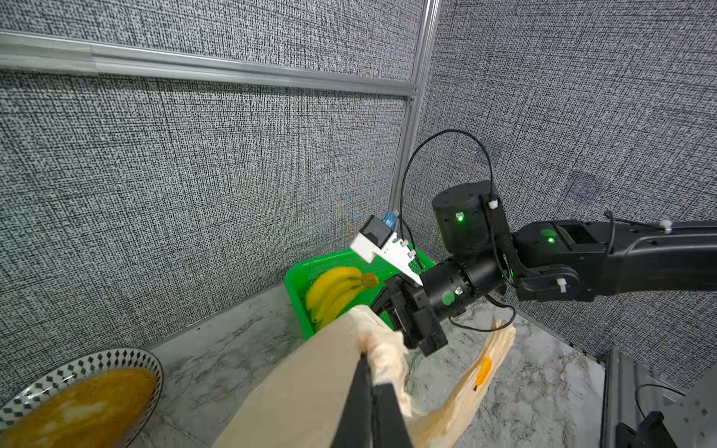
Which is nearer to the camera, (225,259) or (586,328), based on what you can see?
(225,259)

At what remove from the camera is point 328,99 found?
23.72 inches

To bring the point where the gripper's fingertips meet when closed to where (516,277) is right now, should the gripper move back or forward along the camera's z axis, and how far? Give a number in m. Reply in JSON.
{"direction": "forward", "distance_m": 0.168}

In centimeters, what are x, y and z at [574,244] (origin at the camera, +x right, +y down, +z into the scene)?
(20.9, 1.5, 25.2)

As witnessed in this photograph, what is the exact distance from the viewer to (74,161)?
14.17 inches

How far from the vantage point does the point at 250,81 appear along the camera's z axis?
43.0cm

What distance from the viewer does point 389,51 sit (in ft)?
2.171

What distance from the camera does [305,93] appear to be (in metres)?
0.556

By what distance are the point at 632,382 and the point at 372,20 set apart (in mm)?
981

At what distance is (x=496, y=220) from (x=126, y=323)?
655 mm

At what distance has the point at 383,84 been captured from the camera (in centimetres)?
65.6

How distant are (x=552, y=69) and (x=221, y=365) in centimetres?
91.7

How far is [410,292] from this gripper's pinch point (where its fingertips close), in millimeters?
172

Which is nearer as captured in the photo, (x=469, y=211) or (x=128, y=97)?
(x=469, y=211)

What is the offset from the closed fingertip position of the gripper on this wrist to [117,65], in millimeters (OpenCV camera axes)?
(-318, -245, 223)

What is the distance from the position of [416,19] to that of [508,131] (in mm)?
380

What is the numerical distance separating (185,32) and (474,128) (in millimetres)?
671

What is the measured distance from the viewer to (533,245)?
26.2 centimetres

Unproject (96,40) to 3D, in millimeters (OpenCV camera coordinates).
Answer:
(-334, -217, 309)

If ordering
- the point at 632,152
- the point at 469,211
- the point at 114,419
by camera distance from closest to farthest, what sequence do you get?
the point at 469,211
the point at 114,419
the point at 632,152

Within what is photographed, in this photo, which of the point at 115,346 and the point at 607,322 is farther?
the point at 607,322

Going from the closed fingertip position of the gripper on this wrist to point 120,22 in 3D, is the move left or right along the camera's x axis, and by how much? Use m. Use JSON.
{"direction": "left", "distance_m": 0.320}

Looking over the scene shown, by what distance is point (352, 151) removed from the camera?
731 millimetres

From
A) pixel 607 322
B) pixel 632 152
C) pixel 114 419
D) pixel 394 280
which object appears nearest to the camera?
pixel 394 280

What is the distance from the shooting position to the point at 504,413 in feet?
1.568

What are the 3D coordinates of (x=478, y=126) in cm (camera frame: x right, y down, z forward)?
(31.7, -27.0, 70.6)

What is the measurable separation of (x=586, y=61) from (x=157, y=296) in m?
0.998
